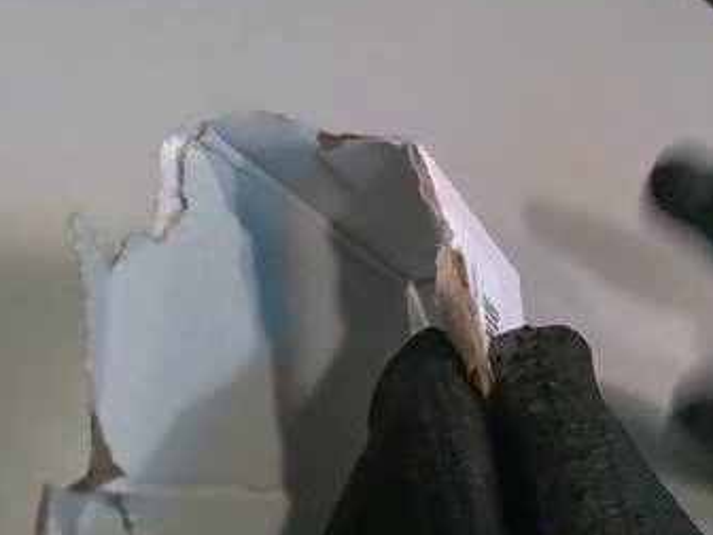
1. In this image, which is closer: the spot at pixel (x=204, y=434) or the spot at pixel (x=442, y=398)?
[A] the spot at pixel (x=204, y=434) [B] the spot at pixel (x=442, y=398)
B
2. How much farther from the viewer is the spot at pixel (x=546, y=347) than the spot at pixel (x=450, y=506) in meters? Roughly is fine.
0.02 m.
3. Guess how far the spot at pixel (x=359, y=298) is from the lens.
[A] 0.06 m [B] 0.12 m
B
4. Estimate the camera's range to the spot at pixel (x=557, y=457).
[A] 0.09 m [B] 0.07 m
B
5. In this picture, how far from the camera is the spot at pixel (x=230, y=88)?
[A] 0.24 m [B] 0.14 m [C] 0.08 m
A
